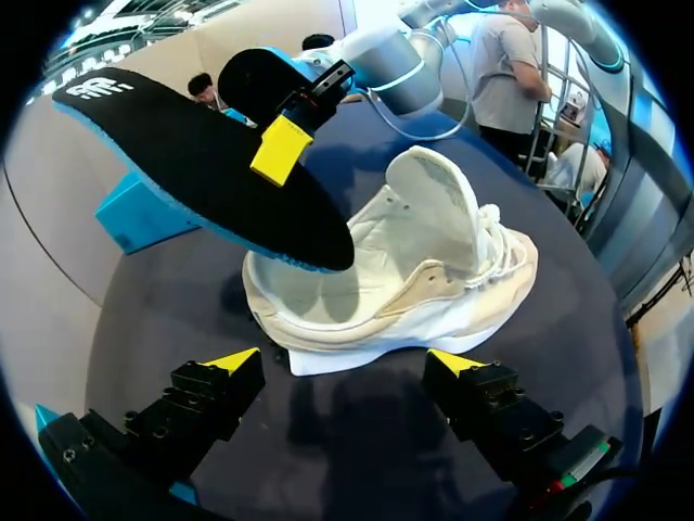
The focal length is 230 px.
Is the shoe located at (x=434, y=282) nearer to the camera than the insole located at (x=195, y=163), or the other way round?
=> insole
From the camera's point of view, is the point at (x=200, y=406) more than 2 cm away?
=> yes
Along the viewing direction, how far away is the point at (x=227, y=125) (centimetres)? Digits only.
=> 9.7
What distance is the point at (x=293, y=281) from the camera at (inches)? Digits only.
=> 6.7
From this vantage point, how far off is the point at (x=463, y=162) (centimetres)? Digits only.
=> 40.1
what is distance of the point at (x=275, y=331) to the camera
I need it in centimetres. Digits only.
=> 14.7
